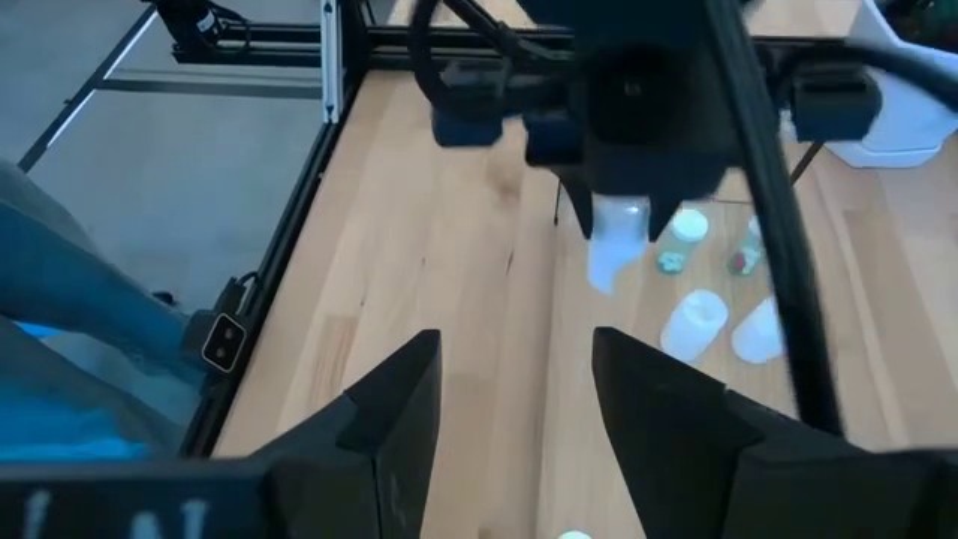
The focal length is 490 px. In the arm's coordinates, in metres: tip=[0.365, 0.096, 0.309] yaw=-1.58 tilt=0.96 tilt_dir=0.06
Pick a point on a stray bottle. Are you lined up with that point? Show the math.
Stray bottle: pixel (686, 231)
Spot straight below the gripper: (530, 515)
Offset right in the picture ≈ 0.130 m
Offset up in the picture ≈ 0.188 m
Picture right, in the arm's axes = (cos(yaw), sin(yaw)) = (cos(-1.58), sin(-1.58)) = (-0.009, -1.000)
Picture up, in the arm's axes = (-sin(yaw), cos(yaw)) = (1.000, -0.009)
Move = offset right · picture right + offset up · picture up = 0.130 · (-0.009, -1.000) + 0.188 · (1.000, -0.009) = (0.187, -0.132) m
New position = tip + move = (0.365, 0.096) + (0.187, -0.132) = (0.552, -0.036) m
Distance to move = √(0.187² + (-0.132)²) = 0.229 m
Lined up (within 0.02 m)? 0.229 ≥ 0.02, so no
